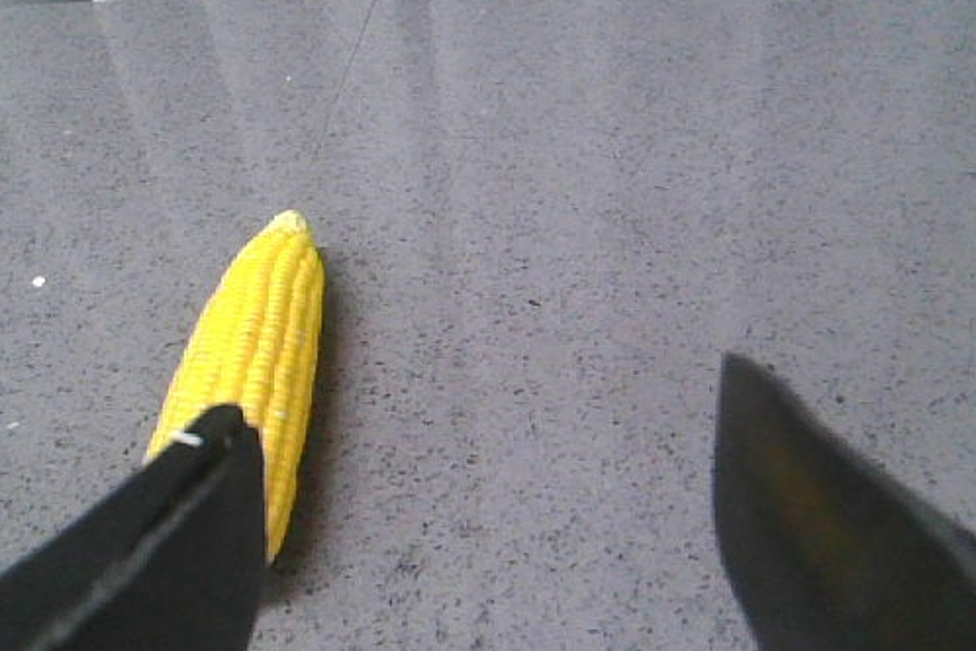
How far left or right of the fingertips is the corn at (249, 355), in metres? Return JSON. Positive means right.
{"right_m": -0.083}
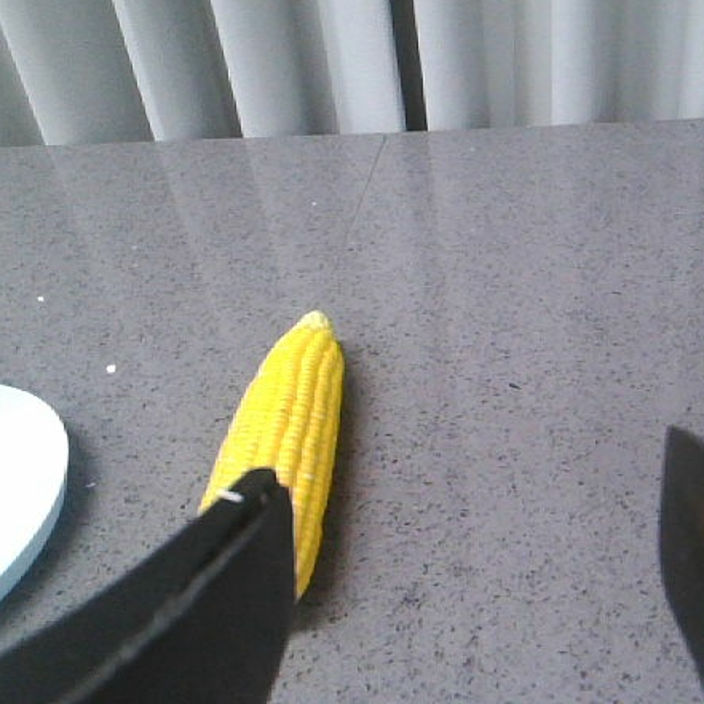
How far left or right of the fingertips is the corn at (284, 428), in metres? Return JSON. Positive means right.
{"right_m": -0.082}
